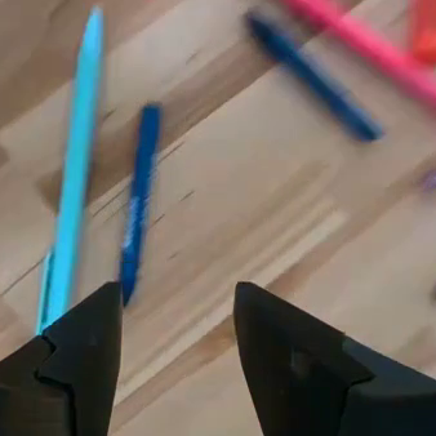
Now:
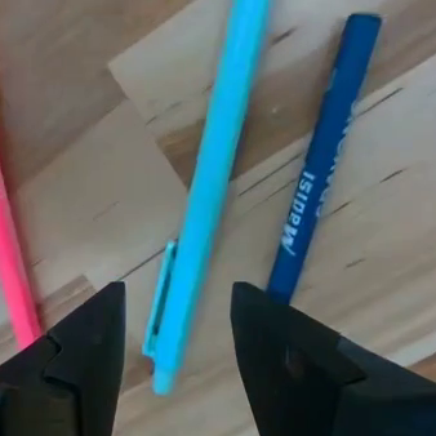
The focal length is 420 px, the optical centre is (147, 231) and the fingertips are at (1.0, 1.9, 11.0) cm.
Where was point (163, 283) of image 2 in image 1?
[46, 283]
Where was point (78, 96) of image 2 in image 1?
out of view
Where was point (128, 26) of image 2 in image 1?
[8, 111]
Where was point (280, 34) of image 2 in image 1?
[105, 114]
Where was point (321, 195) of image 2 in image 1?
[144, 212]
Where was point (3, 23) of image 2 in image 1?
out of view
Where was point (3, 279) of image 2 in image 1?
out of view
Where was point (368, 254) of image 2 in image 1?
[180, 249]
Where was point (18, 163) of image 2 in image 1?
out of view
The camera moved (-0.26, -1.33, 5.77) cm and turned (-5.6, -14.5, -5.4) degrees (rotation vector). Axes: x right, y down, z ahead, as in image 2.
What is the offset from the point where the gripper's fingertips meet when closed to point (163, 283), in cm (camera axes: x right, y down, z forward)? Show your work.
Match in image 1: (46, 283)
Lens distortion: small
With the camera's turn undone = (46, 283) rotated by (5.6, 14.5, 5.4) degrees = (152, 236)
Shift in y = 236 - 283 = -47 px
Pixels from centre = 236 - 231 = 5 px
Depth = (focal length * move down - pixels from centre * move ahead) / shift = (420 * (-1.33) - 5 * 5.77) / (-47) = (-558.6 - 28.85) / (-47) = -587.45 / (-47) = 12.5 cm
Right of the camera = (x - centre x) * depth / focal length = (163 - 147) * 12.5 / 420 = 0.5 cm
Down from the camera = (y - centre y) * depth / focal length = (283 - 231) * 12.5 / 420 = 1.5 cm
From the fingertips = (right, down, depth) - fingertips = (0.5, 1.5, 12.5) - (1.0, 1.9, 11.0) = (-0.5, -0.4, 1.5) cm
Is that point where the fingertips would close? no
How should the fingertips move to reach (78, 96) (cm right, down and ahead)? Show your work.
Match in image 1: out of view, so can't triangulate
Depth: about 10.6 cm
Right of the camera = (x - centre x) * depth / focal length = (78 - 147) * 10.6 / 420 = -1.7 cm
Down from the camera = (y - centre y) * depth / focal length = (96 - 231) * 10.6 / 420 = -3.4 cm
From the fingertips = (right, down, depth) - fingertips = (-1.7, -3.4, 10.6) - (1.0, 1.9, 11.0) = (-2.7, -5.3, -0.4) cm
Is that point where the fingertips would close? no
